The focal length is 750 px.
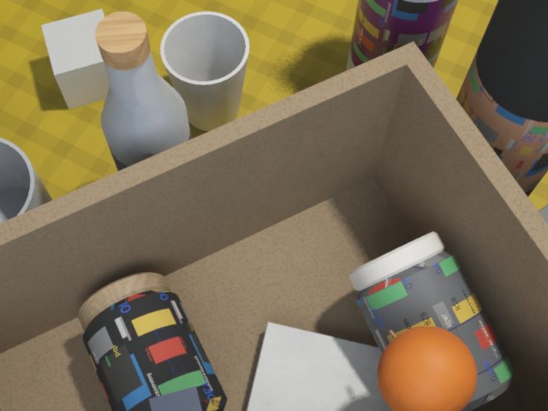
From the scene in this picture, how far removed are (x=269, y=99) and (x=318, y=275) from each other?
0.175 m

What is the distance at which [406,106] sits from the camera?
52.8 cm

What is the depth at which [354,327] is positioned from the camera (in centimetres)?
59.6

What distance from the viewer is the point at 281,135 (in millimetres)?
499

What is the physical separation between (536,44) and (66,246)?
314 millimetres

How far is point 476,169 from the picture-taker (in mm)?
475

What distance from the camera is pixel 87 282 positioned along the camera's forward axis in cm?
54.9

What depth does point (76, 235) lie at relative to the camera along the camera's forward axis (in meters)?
0.478

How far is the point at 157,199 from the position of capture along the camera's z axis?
49.0 centimetres

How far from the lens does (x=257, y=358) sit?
23.01 inches

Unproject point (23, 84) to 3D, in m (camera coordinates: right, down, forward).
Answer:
(-0.233, -0.113, 0.691)

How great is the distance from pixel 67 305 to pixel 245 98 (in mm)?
249

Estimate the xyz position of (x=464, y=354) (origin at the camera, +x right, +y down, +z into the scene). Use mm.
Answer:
(113, 88, 449)

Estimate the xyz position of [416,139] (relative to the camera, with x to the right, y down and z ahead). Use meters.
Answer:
(0.101, -0.046, 0.537)

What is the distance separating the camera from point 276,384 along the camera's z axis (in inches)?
21.81

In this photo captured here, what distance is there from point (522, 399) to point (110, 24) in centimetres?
39.5
